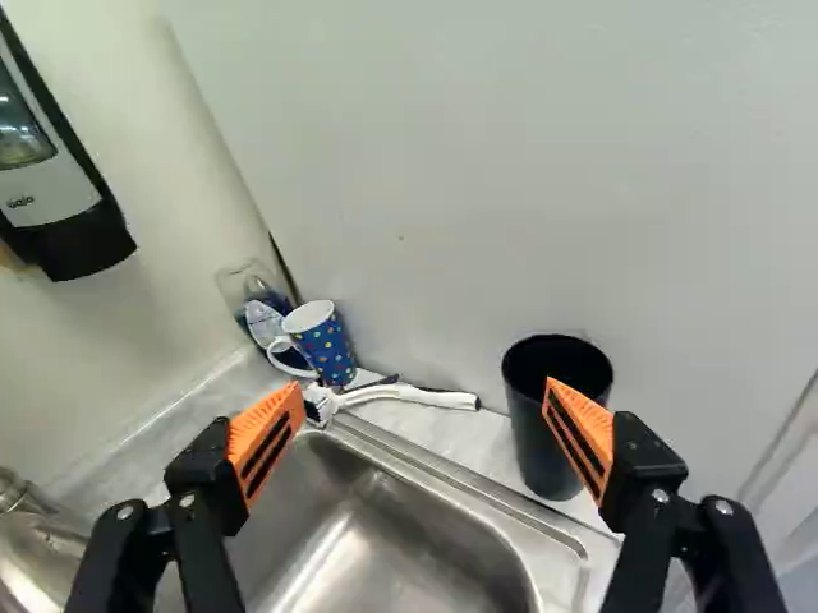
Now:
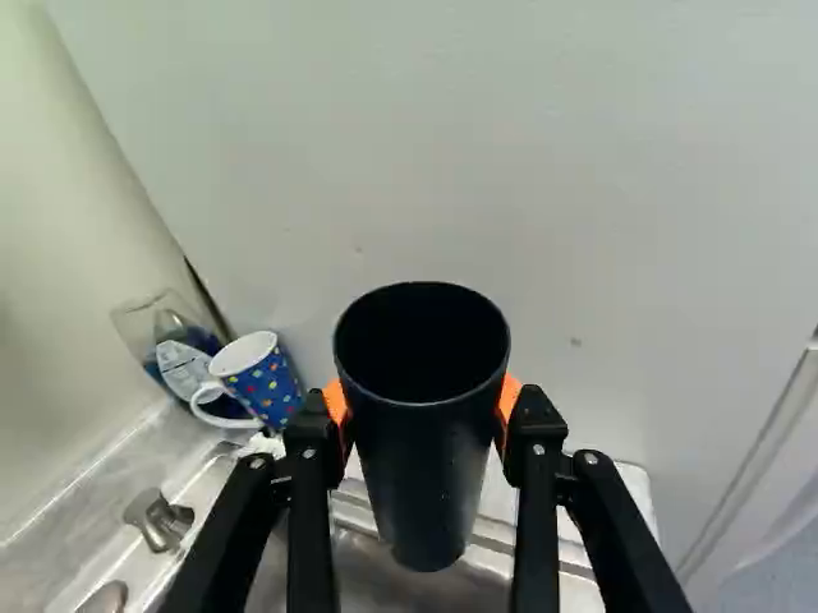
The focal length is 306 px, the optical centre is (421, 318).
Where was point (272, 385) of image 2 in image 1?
[328, 344]
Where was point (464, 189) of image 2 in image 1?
[490, 194]
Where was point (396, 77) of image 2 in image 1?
[436, 96]
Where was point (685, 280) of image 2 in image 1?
[690, 291]
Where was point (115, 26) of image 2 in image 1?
[222, 43]
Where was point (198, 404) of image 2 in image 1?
[272, 352]
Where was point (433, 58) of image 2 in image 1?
[467, 81]
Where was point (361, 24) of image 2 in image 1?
[409, 52]
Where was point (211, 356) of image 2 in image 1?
[284, 316]
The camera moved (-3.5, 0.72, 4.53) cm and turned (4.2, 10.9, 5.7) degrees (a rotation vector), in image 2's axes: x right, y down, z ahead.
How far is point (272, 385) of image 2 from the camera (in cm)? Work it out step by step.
Match in image 1: (328, 344)
Lens distortion: small
Without the rotation = (328, 344) rotated by (-4.2, -10.9, -5.7) degrees = (263, 383)
Disparity in x = 263 - 272 = -9 px, too small to triangulate
Depth ~ 40.4 cm
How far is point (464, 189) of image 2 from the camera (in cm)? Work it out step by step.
Match in image 1: (490, 194)
Lens distortion: small
Without the rotation = (490, 194) rotated by (-4.2, -10.9, -5.7) degrees = (419, 219)
Disparity in x = 419 - 464 = -45 px
Pixels from centre = 419 - 421 = -2 px
Depth = (focal length * move right - pixels from centre * move ahead) / disparity = (306 * (-3.5) - (-2) * 4.53) / (-45) = (-1071 - (-9.06)) / (-45) = -1061.94 / (-45) = 23.6 cm
